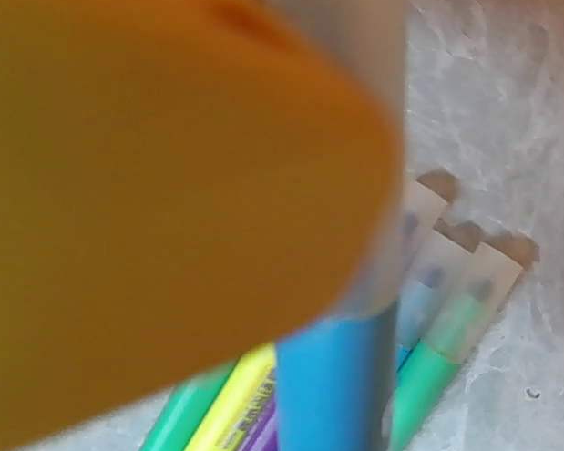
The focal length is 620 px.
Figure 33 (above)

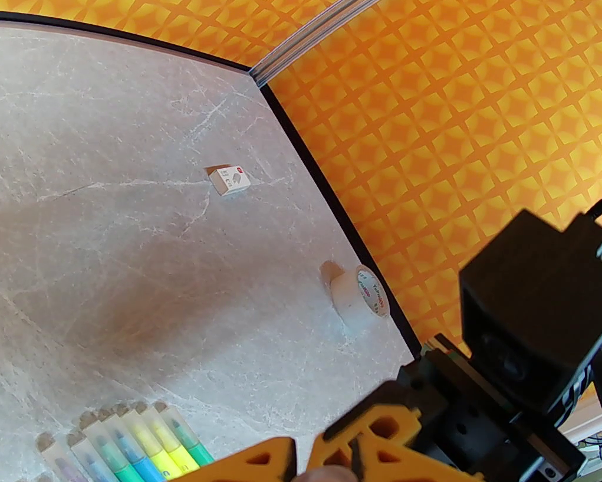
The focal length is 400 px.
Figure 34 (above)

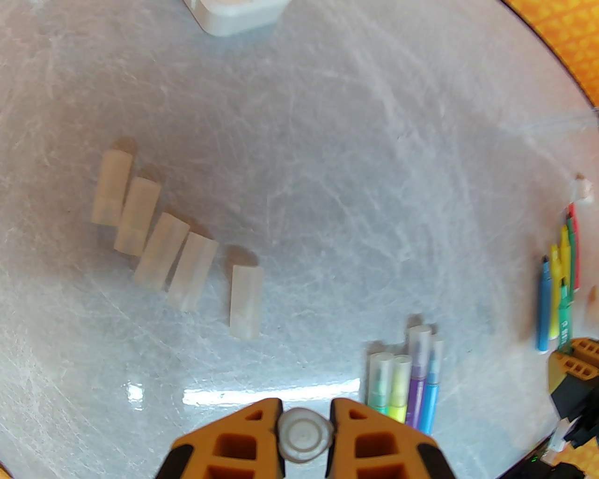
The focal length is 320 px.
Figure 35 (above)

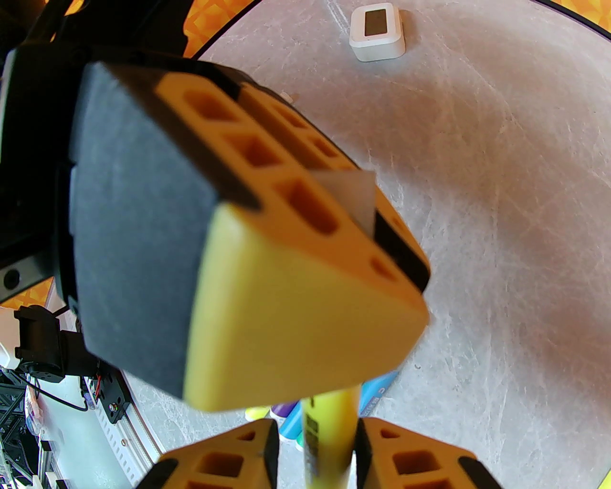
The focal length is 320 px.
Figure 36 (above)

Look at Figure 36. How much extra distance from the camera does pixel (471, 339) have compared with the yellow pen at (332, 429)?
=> ~10.7 cm
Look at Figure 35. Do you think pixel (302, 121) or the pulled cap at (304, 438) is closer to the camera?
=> The pulled cap at (304, 438)
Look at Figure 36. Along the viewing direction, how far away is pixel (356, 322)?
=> ~4.3 cm
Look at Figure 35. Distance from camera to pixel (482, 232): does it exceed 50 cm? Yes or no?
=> No
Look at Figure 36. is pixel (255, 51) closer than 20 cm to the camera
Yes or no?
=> No
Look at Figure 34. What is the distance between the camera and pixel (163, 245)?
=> ~36.2 cm
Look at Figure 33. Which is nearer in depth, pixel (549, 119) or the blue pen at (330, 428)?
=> The blue pen at (330, 428)
